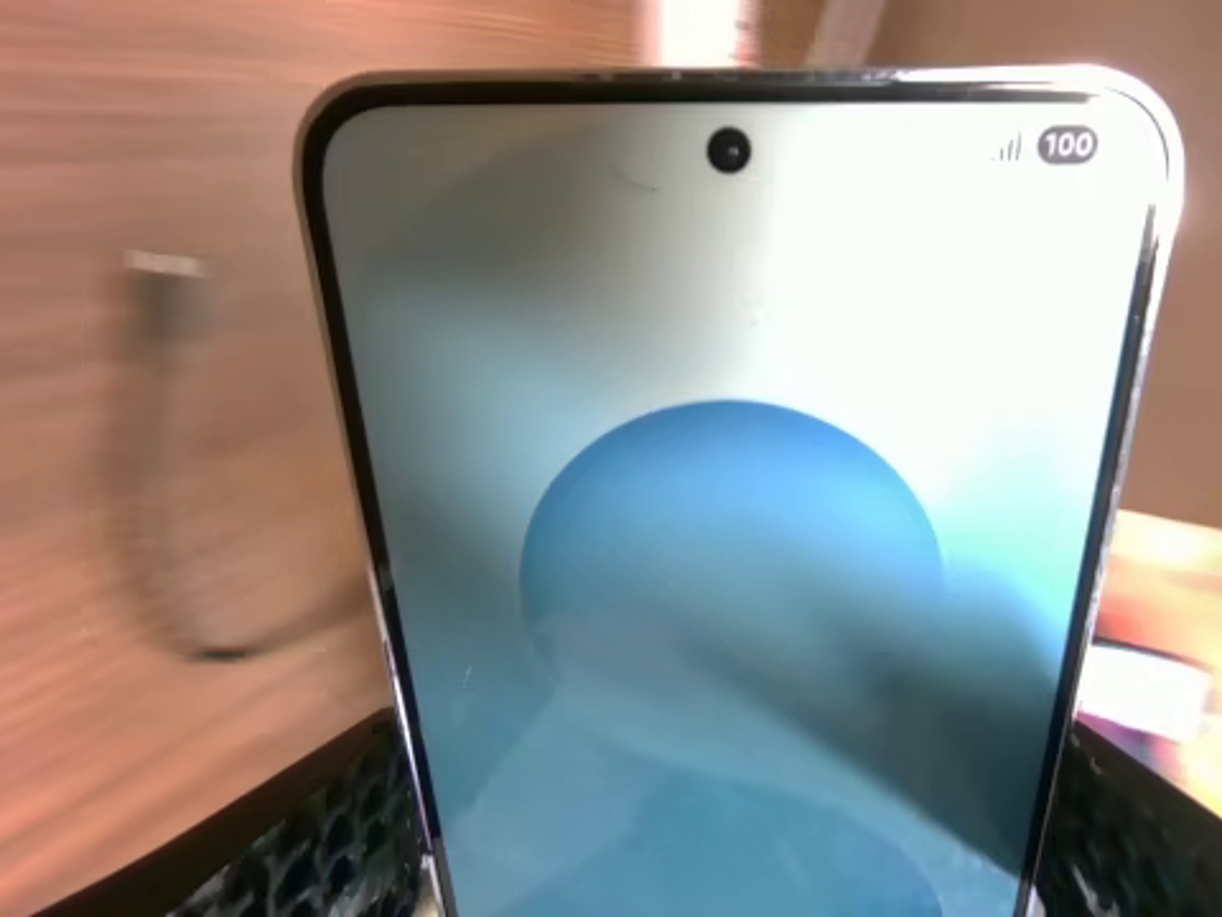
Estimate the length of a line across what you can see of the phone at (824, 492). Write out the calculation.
Real size ≈ 7.2 cm
Edges: (360, 492), (1116, 492)
Size in pixels = 1116 − 360 = 756 px
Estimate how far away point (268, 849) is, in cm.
6.5
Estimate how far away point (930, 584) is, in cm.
8.1
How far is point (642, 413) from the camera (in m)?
0.075
